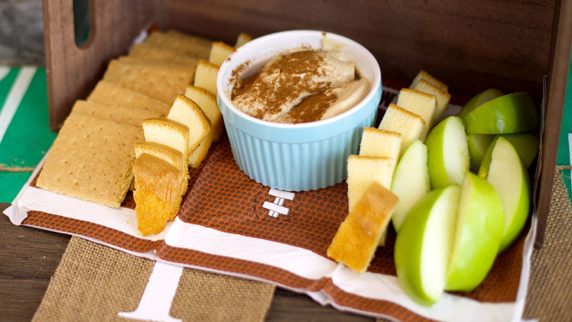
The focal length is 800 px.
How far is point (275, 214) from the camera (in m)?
0.48
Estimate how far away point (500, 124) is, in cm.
47.0
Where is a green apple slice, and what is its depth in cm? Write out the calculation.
Pixel: (427, 245)
Edges: (414, 300), (442, 188)
Span in pixels = √((442 - 414)² + (300 - 188)²) = 115 px
True span ≈ 6.1 cm
Distance from the camera = focal length · true span / span in pixels = 800 · 6.1 / 115 = 42.4 cm
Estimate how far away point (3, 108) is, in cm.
57.1
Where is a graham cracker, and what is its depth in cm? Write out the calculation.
Pixel: (91, 160)
Edges: (38, 185), (142, 135)
Span in pixels = √((142 - 38)² + (185 - 135)²) = 115 px
True span ≈ 7.3 cm
Distance from the camera = focal length · true span / span in pixels = 800 · 7.3 / 115 = 50.8 cm
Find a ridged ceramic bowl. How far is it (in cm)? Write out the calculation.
Pixel: (295, 140)
Edges: (293, 189), (299, 30)
Span in pixels = √((299 - 293)² + (189 - 30)²) = 159 px
True span ≈ 9.5 cm
Distance from the camera = focal length · true span / span in pixels = 800 · 9.5 / 159 = 47.8 cm
